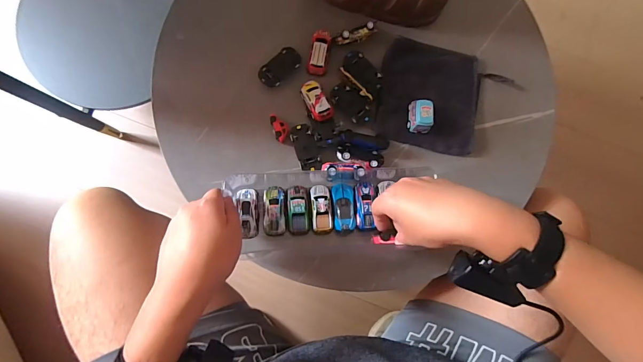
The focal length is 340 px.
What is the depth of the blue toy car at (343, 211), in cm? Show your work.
Edges: (341, 183), (345, 232)
Real size ~ 6.7 cm
Size in the image = sqrt((345 - 341)**2 + (232 - 183)**2) = 49 px
Depth = focal length * real size / size in the image = 340 * 6.7 / 49 = 46.5 cm
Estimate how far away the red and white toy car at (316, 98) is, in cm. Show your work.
Edges: (305, 82), (326, 120)
Real size ~ 6.0 cm
Size in the image = sqrt((326 - 305)**2 + (120 - 82)**2) = 43 px
Depth = focal length * real size / size in the image = 340 * 6.0 / 43 = 47.4 cm
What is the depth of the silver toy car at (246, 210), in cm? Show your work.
Edges: (245, 188), (247, 239)
Real size ~ 6.6 cm
Size in the image = sqrt((247 - 245)**2 + (239 - 188)**2) = 51 px
Depth = focal length * real size / size in the image = 340 * 6.6 / 51 = 44.0 cm
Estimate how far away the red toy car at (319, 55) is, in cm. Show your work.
Edges: (323, 29), (315, 75)
Real size ~ 6.7 cm
Size in the image = sqrt((323 - 315)**2 + (75 - 29)**2) = 47 px
Depth = focal length * real size / size in the image = 340 * 6.7 / 47 = 48.5 cm
